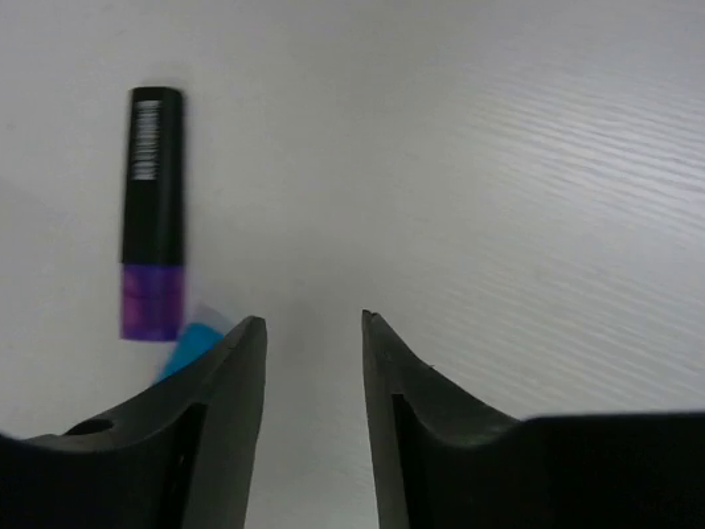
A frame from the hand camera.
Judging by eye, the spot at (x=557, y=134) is 0.19 m from the camera.
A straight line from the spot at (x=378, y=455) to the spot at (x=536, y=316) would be 0.12 m long.
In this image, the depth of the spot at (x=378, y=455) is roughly 0.10 m.
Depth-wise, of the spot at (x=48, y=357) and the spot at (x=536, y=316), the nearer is the spot at (x=536, y=316).
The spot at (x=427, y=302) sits 0.21 m from the camera.
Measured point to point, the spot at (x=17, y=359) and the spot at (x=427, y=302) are 0.20 m apart.
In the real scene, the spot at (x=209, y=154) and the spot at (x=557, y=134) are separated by 0.14 m, point to point.
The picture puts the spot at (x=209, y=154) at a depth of 0.22 m.
